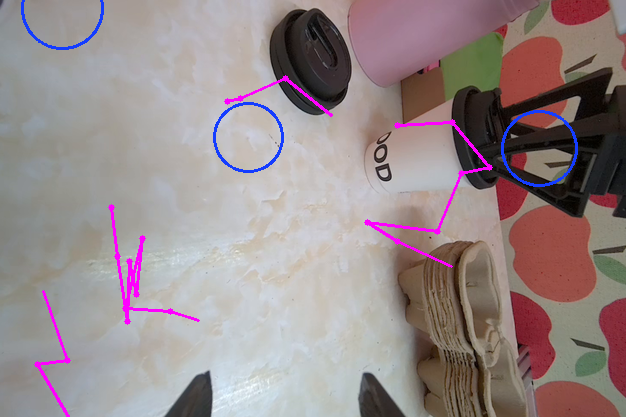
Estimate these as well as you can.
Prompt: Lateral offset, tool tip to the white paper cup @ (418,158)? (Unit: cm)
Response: 13 cm to the right.

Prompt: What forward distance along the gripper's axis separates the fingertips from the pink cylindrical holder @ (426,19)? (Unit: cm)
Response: 28 cm.

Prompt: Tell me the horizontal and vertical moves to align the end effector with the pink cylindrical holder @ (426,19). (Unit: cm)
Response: 14 cm to the right, 13 cm up.

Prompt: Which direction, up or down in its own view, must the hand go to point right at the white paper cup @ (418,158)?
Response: Up.

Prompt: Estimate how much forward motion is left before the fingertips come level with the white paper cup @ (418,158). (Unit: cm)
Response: 22 cm.

